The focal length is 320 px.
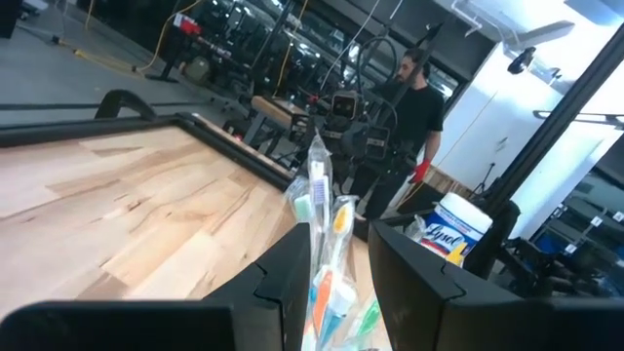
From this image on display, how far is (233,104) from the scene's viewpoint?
15.858 feet

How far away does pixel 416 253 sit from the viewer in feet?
0.263

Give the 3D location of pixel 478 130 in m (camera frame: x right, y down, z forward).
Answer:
(2.452, -0.723, 4.688)

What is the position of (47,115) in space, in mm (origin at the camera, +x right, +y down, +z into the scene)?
(-1785, -422, 2088)

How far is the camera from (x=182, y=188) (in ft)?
1.662

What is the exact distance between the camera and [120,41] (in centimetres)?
474.1

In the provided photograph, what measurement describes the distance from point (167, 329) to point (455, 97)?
545.3 centimetres

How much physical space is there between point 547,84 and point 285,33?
3.778m

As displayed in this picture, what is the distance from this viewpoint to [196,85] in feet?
16.211

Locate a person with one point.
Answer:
(414,107)

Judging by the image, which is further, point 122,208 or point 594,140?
point 594,140

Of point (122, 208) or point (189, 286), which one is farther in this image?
point (122, 208)

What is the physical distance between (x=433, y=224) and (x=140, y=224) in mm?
541

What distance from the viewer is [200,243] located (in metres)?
0.410

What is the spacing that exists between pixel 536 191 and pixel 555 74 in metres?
1.624

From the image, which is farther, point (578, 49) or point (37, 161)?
point (578, 49)

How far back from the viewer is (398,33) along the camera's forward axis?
486.1 centimetres

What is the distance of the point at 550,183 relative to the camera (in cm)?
415.9
